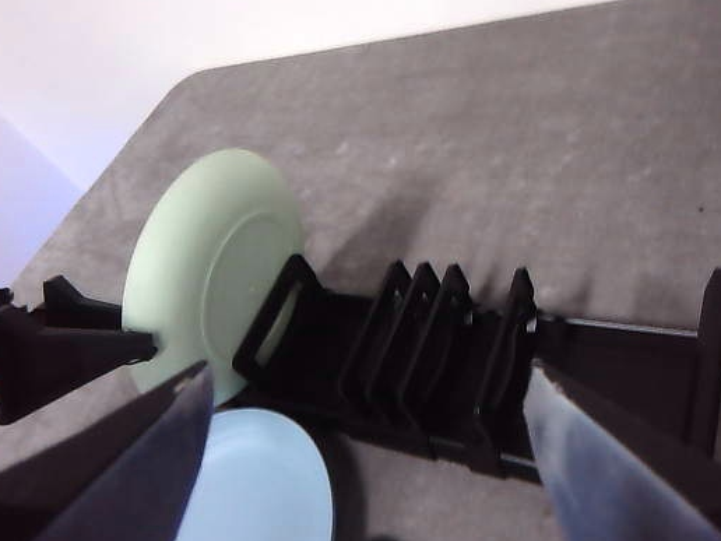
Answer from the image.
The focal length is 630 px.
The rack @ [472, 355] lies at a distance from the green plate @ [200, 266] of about 20.0 cm.
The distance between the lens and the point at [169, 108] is 100.4 cm.
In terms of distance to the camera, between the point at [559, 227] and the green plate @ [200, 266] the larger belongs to the point at [559, 227].
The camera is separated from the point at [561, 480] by 11.5 cm.
